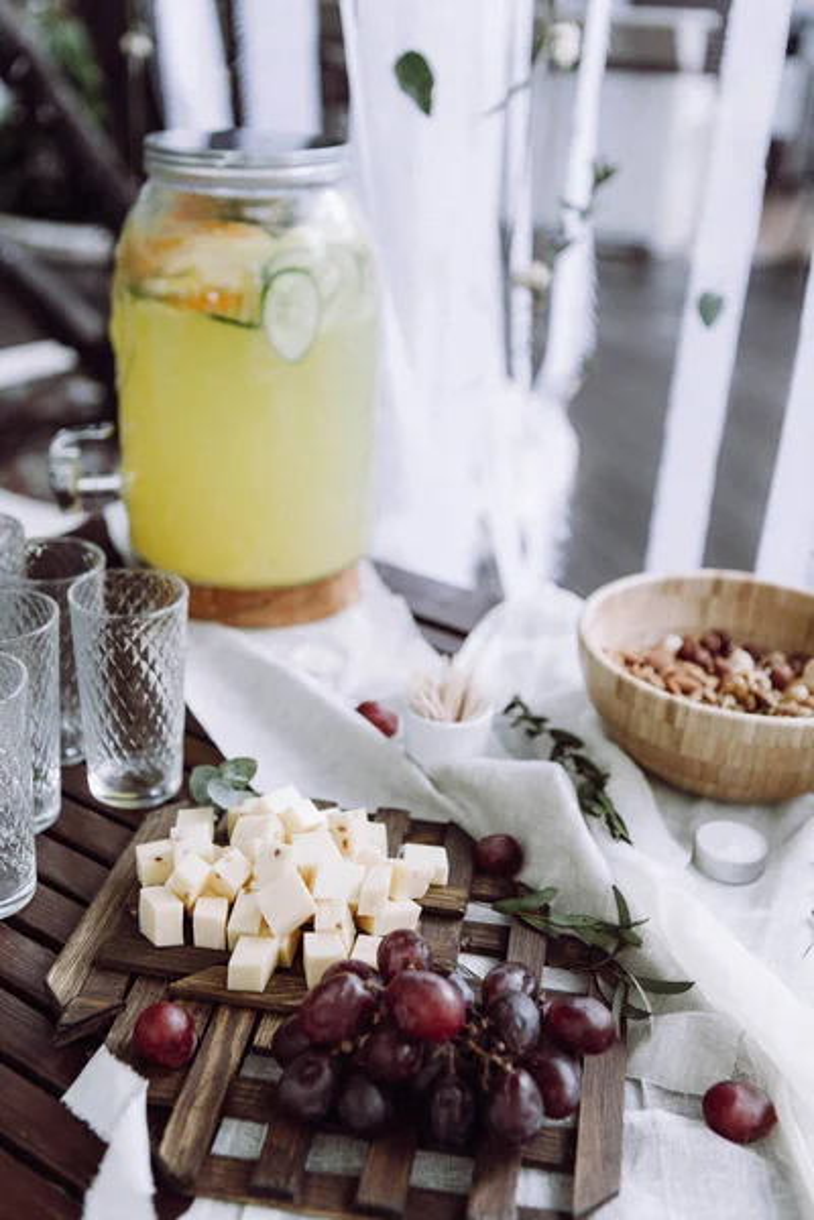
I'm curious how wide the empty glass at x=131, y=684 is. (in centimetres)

5.3 cm

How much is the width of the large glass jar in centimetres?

14.8 cm

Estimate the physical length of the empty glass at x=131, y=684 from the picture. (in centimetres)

12.2 cm

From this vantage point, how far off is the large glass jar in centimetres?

109.9 cm

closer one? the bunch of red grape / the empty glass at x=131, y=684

the bunch of red grape

